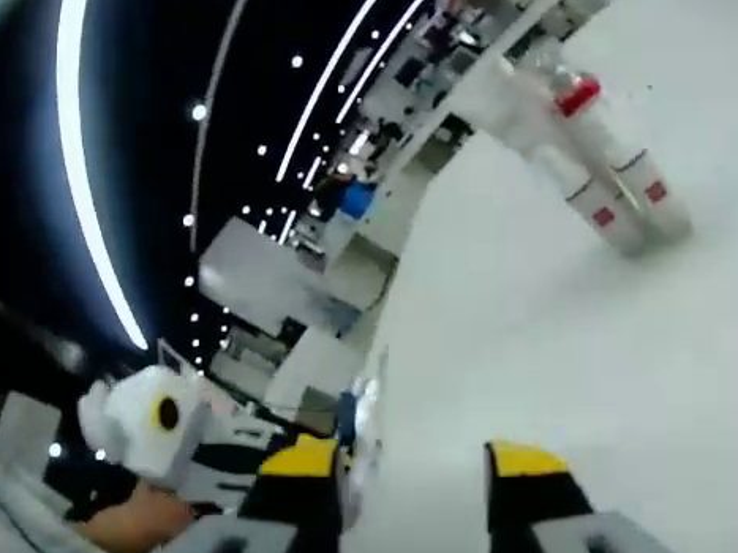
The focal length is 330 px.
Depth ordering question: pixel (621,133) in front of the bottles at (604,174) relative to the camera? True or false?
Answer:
true
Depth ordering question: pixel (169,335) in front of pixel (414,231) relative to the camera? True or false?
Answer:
false
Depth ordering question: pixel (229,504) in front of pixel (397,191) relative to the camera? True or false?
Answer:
true
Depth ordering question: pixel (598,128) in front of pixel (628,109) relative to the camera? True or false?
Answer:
true
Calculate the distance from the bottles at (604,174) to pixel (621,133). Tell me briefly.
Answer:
roughly 36 mm
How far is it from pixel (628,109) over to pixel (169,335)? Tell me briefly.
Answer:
My estimate is 5861 mm.
